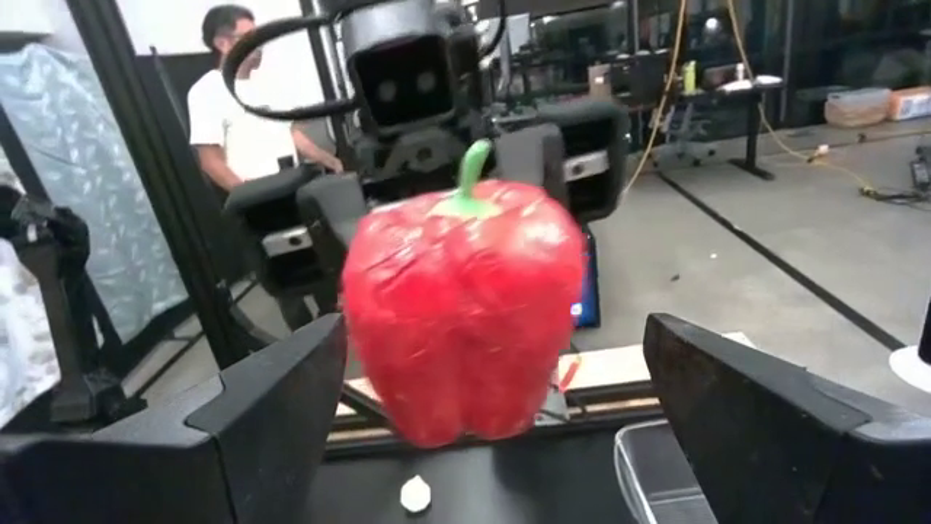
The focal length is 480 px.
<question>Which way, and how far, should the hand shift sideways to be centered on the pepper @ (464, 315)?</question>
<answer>Maybe 10 mm to the left.</answer>
